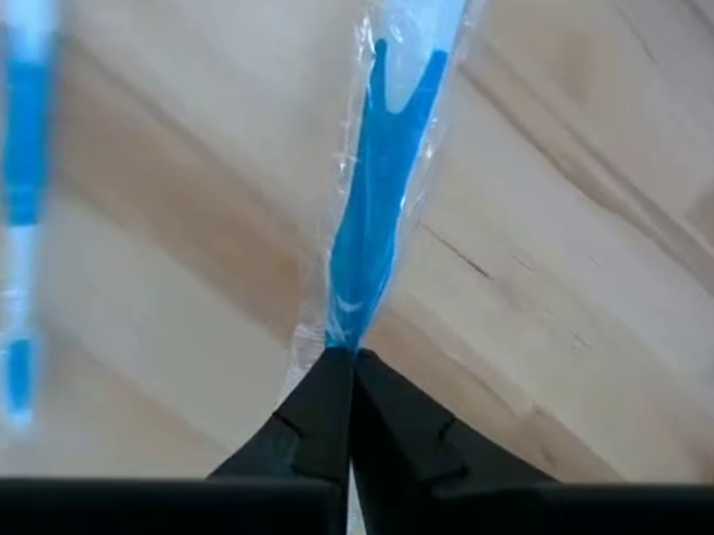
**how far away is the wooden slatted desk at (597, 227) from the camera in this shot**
Seen from the camera, the wooden slatted desk at (597, 227) lies at a depth of 20.3 cm.

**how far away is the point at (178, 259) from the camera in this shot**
Seen from the camera, the point at (178, 259) lies at a depth of 17.6 cm.

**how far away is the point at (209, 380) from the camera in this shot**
Seen from the camera, the point at (209, 380) lies at a depth of 18.4 cm.

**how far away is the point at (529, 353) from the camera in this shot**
Seen from the camera, the point at (529, 353) lies at a depth of 20.5 cm.

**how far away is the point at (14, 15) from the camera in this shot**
Seen from the camera, the point at (14, 15) lies at a depth of 15.5 cm.

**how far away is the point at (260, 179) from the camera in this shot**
Seen from the camera, the point at (260, 179) lies at a depth of 17.8 cm.

